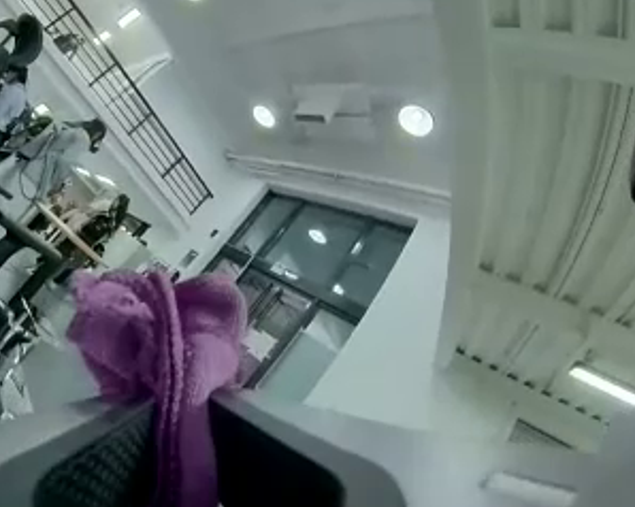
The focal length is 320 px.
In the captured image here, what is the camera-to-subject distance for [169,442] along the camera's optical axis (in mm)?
85

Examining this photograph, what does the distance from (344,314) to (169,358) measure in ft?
17.34

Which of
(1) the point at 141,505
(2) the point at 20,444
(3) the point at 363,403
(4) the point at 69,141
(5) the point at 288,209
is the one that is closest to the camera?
(2) the point at 20,444

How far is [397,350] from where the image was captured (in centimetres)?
438.2

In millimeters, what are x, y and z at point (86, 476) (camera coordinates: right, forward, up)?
(-48, 54, -56)

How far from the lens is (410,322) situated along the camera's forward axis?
4541 millimetres

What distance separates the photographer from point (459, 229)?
2.29 meters

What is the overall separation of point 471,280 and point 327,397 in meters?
2.51

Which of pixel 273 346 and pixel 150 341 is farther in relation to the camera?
pixel 273 346

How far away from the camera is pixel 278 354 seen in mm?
5077

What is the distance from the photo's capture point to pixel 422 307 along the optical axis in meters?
4.61

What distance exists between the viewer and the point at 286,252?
20.243 feet

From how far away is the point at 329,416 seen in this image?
9.1 cm

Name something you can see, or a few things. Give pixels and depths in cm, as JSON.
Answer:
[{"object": "cloth", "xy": [158, 339], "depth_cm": 9.2}]

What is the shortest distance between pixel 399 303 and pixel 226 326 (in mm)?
4812

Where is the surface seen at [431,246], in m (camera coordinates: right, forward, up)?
(1.710, 5.126, 0.100)

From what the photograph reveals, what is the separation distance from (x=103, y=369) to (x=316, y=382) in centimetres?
498.8

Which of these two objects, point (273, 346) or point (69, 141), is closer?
point (69, 141)
